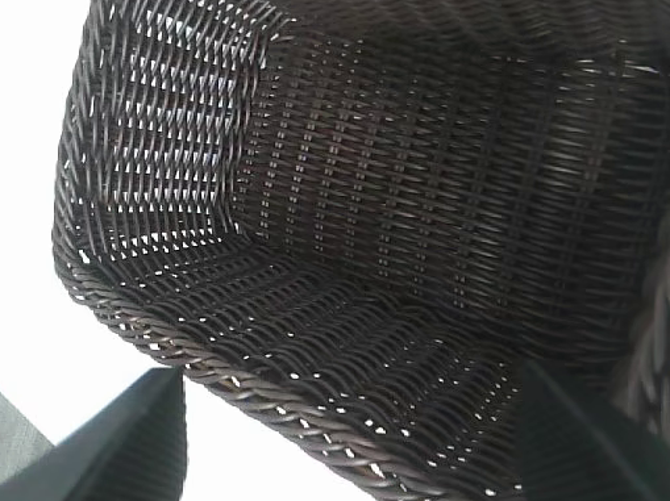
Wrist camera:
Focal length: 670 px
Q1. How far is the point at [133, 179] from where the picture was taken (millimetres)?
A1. 364 millimetres.

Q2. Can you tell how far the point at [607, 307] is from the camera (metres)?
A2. 0.274 metres.

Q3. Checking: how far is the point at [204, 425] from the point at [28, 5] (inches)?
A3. 15.5 inches.

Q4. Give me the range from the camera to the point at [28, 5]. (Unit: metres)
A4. 0.568 metres.

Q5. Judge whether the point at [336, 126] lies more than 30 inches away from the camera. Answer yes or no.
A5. No.

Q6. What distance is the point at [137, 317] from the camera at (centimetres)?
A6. 29.4 centimetres.

